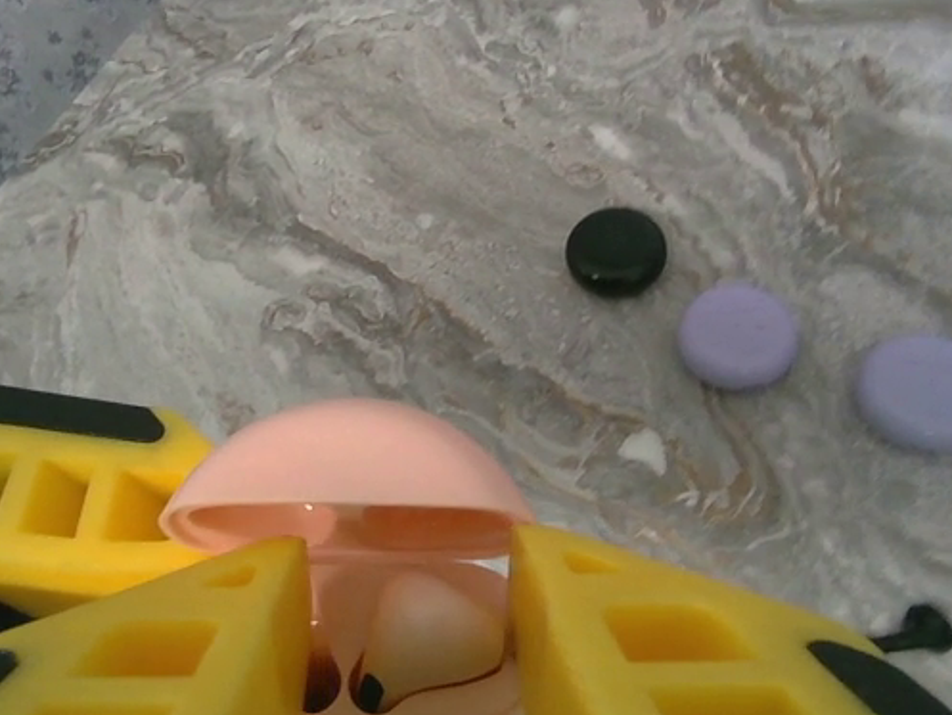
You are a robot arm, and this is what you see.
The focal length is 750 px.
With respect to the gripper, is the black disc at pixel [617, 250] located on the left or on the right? Right, no doubt.
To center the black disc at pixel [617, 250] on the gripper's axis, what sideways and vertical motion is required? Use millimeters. It's 104 millimeters to the right and 74 millimeters down in the gripper's frame.
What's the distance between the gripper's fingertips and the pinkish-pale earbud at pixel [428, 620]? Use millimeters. It measures 7 millimeters.
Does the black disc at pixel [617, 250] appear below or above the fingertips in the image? In the image, the black disc at pixel [617, 250] is above the fingertips.
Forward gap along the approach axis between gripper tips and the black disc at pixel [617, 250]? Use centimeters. Approx. 26.9 centimeters.
